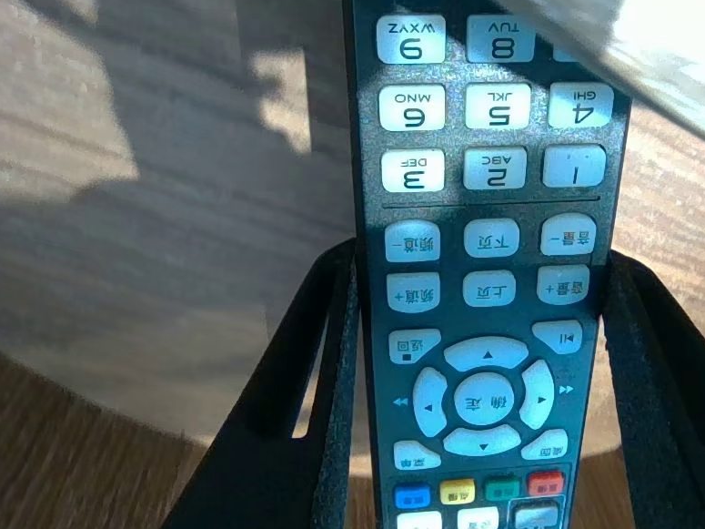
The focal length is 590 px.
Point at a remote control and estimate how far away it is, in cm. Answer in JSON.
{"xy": [488, 122], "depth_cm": 10.8}
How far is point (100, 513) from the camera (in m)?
0.159
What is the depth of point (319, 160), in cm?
15.1
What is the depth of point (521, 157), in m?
0.111
